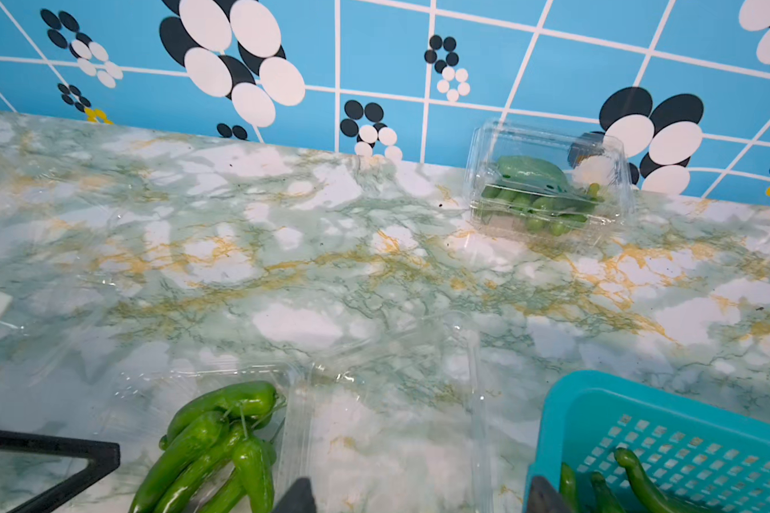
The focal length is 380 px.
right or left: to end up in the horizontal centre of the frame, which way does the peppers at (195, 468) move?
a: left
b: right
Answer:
b
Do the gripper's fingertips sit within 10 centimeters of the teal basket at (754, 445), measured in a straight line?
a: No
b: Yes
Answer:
a
